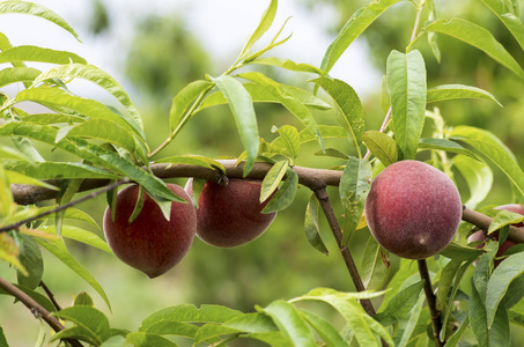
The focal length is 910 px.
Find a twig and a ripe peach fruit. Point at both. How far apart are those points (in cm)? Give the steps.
Twig: at (344, 248), depth: about 67.1 cm
Ripe peach fruit: at (413, 209), depth: about 64.6 cm
Offset across the image: about 5.6 cm
Depth offset = 67.1 - 64.6 = 2.5 cm
Total distance = sqrt(offset across the image^2 + depth offset^2) = sqrt(5.6^2 + 2.5^2) = 6.1 cm
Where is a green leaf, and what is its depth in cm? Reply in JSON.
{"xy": [75, 105], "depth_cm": 59.9}
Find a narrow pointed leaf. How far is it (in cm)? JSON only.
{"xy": [407, 98], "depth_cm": 65.8}
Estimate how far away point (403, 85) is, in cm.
65.9
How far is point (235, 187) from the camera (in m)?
0.70
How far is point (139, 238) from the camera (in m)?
0.67
